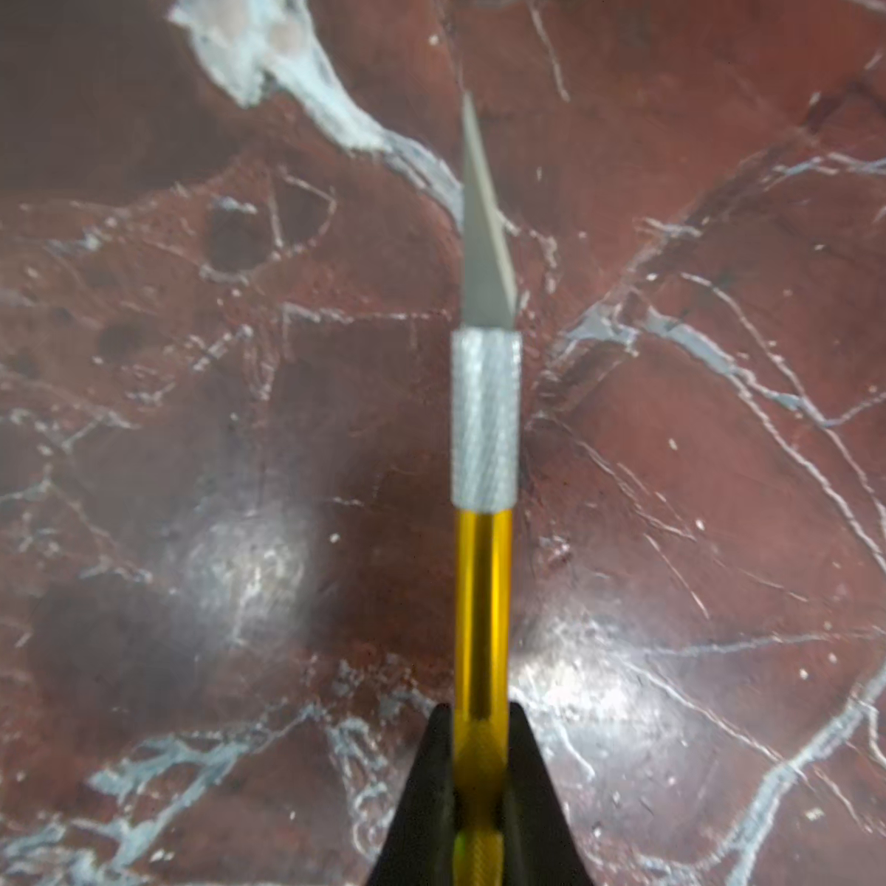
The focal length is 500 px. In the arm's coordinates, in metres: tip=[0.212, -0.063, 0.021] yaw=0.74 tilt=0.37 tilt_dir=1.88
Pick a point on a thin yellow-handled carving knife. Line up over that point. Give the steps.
Thin yellow-handled carving knife: at (479, 795)
Spot straight below the gripper: (473, 721)
Offset right in the image ≈ -0.003 m
Offset up in the image ≈ 0.004 m
Image right, in the arm's axes = (cos(yaw), sin(yaw)) = (cos(0.74), sin(0.74)) = (0.738, 0.674)
Image up, in the arm's axes = (-sin(yaw), cos(yaw)) = (-0.674, 0.738)
Move = offset right * image right + offset up * image up = -0.003 * (0.738, 0.674) + 0.004 * (-0.674, 0.738) = (-0.005, 0.001) m
Target = tip + move = (0.212, -0.063) + (-0.005, 0.001) = (0.207, -0.062) m
Distance to move = sqrt((-0.005)^2 + 0.001^2) = 0.005 m
Lined up before the move (within 0.02 m)? 0.005 < 0.02, so yes
